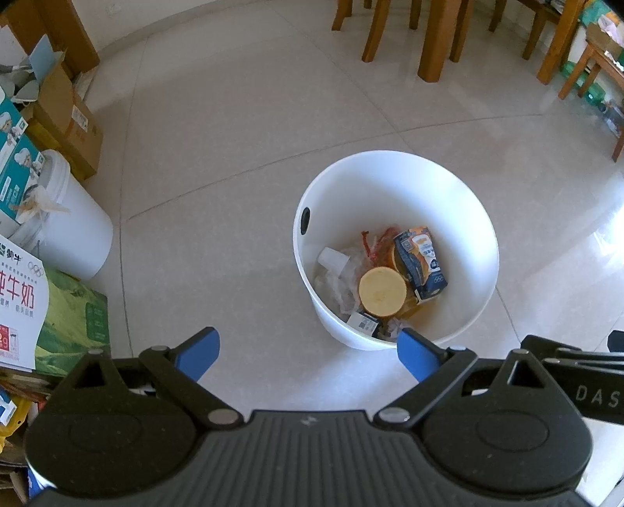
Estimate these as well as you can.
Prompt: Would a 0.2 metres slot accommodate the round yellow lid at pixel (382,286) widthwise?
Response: Yes

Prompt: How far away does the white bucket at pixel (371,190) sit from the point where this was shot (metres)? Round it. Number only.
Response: 0.38

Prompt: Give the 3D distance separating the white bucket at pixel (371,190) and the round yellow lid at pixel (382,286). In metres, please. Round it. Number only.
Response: 0.13

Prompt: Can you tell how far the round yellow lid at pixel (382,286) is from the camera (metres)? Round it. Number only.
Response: 0.40

